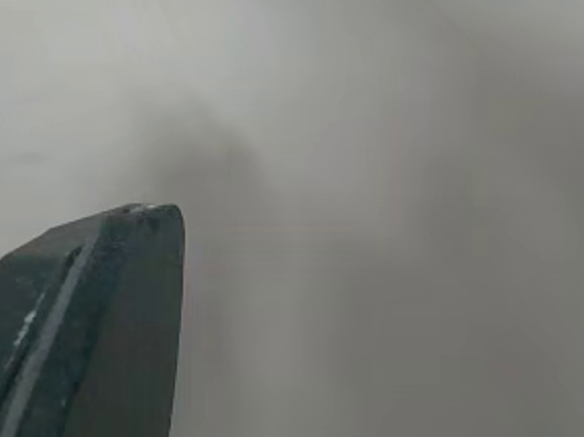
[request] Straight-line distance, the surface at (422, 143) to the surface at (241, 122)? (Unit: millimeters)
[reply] 26 millimeters
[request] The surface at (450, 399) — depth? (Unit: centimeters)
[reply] 9.5 centimeters
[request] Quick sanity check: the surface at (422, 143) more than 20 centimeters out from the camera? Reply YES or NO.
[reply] NO
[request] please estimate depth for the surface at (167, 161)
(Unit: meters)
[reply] 0.115 meters
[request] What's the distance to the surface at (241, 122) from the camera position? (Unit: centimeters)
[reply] 11.5 centimeters
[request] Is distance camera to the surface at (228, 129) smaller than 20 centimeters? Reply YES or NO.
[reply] YES
